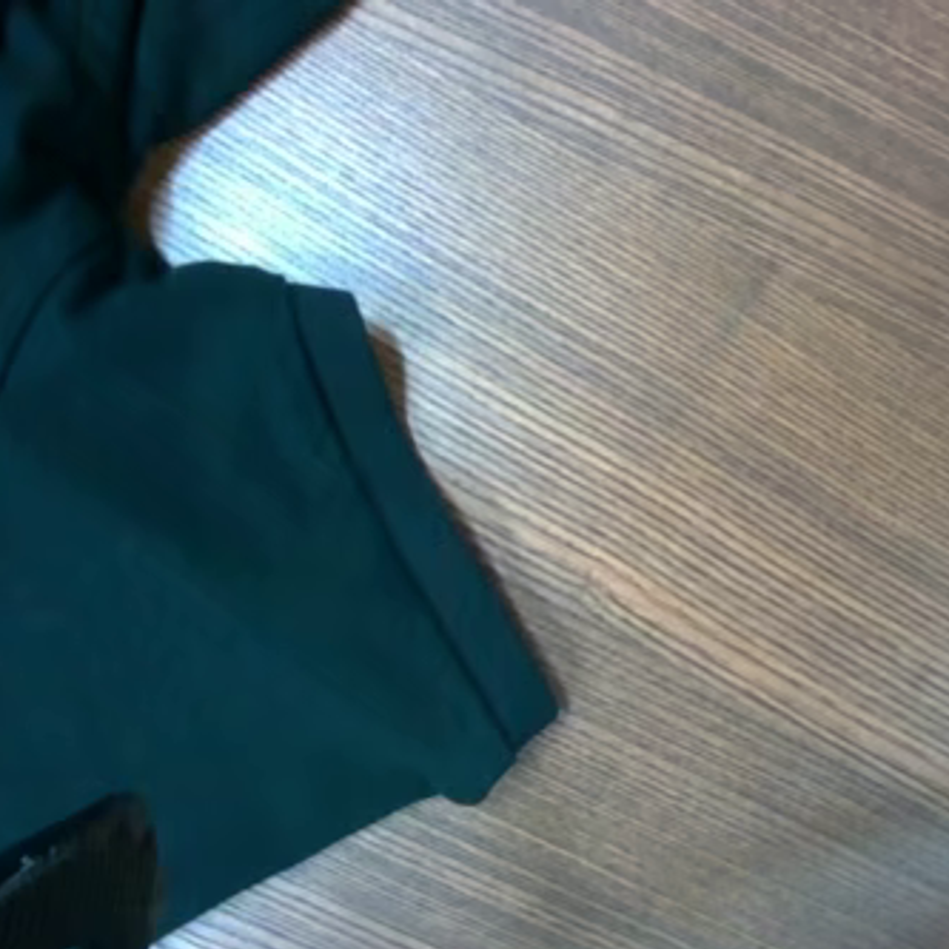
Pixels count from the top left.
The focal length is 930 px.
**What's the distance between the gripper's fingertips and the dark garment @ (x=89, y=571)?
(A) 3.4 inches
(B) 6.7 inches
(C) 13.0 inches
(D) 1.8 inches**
(B) 6.7 inches

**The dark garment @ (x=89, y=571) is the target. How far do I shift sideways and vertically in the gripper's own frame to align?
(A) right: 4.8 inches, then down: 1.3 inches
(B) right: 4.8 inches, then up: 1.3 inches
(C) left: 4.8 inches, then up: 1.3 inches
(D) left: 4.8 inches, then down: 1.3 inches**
(D) left: 4.8 inches, then down: 1.3 inches

